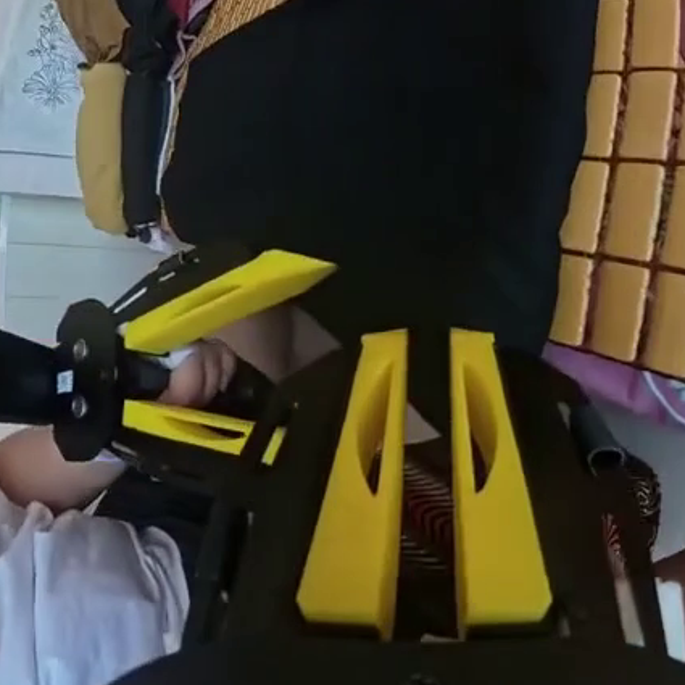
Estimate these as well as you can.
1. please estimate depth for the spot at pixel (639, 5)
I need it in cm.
13.6 cm from the camera.
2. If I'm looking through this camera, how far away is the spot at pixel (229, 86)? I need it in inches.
The spot at pixel (229, 86) sits about 15.8 in away.
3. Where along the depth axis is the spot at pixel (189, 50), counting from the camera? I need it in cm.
I'd say 74.6 cm.
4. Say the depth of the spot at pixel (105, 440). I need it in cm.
17.3 cm, roughly.
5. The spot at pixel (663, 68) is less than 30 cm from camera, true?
yes
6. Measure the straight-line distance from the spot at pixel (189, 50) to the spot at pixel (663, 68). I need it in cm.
Somewhere around 86.8 cm.
